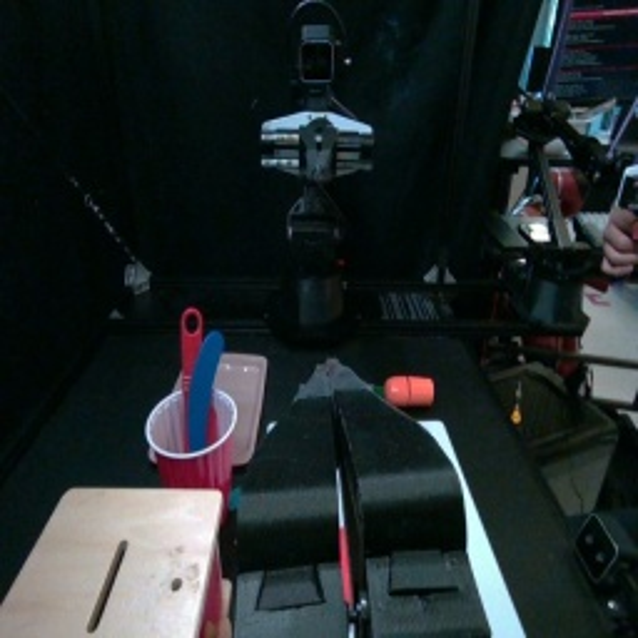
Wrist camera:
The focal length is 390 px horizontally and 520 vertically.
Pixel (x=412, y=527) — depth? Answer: Around 7.1 centimeters.
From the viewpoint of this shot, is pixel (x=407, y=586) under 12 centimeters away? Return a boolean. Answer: True
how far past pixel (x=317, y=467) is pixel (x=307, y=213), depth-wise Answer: Around 55.9 centimeters.
